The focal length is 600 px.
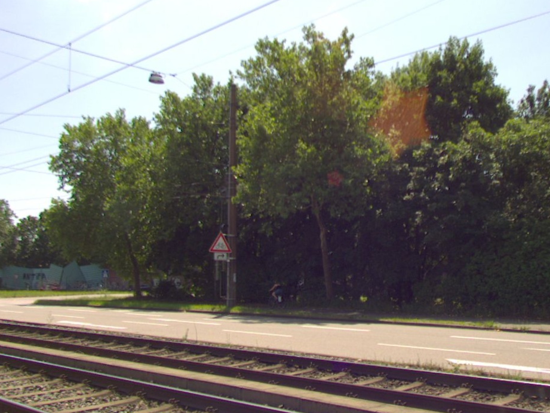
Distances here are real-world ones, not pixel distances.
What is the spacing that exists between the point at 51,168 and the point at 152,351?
4148cm

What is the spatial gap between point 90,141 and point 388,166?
95.8 ft

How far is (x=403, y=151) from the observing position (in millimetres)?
28981

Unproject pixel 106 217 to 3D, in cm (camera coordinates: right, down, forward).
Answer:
(-1318, 93, 4881)

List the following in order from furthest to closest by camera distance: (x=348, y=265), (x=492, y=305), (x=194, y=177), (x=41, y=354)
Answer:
(x=194, y=177)
(x=348, y=265)
(x=492, y=305)
(x=41, y=354)

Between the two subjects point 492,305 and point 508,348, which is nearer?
point 508,348

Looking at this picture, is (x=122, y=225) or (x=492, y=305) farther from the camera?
(x=122, y=225)

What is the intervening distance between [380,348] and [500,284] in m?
12.8

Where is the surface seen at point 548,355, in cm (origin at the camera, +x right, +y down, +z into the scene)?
(563, 297, 1158)

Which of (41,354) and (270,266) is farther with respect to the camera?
(270,266)

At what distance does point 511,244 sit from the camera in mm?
23549

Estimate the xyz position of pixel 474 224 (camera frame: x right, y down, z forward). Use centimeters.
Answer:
(850, 73, 2476)

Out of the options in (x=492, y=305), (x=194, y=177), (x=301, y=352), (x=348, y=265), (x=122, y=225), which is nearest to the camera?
(x=301, y=352)

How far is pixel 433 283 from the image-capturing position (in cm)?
2794

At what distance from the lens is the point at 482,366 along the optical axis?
388 inches

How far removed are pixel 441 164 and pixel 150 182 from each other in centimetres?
2160

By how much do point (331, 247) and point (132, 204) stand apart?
15.4 m

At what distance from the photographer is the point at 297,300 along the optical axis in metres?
35.1

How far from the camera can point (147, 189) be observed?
1650 inches

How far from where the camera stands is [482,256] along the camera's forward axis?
2486 centimetres

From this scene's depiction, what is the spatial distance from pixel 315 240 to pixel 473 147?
13.1 metres

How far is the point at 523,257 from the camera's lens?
2291 cm

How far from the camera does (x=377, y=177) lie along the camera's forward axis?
30.7m
